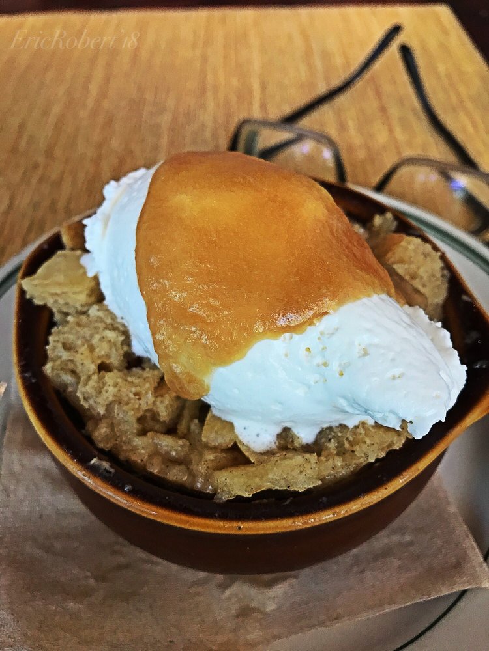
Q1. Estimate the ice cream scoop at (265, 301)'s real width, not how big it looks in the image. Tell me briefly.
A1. Just about 5.5 centimetres.

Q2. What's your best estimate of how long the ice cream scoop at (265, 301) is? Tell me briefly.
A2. 9.1 centimetres, roughly.

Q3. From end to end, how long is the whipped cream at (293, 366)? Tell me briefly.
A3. Somewhere around 8.9 centimetres.

